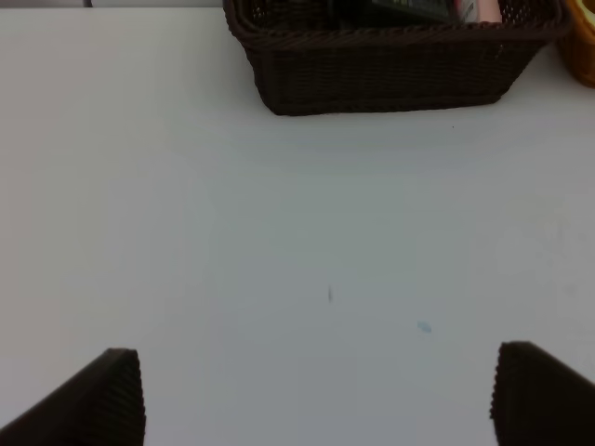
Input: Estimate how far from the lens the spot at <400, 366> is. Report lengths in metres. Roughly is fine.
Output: ~0.40 metres
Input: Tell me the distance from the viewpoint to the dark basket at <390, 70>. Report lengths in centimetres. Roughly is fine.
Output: ~49 centimetres
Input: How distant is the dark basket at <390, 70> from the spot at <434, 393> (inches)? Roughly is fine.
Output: ~11 inches
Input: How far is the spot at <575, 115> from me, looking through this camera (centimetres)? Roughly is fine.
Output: ~56 centimetres
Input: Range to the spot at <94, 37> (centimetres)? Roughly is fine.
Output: ~58 centimetres
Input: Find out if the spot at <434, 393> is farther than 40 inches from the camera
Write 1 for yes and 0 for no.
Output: 0
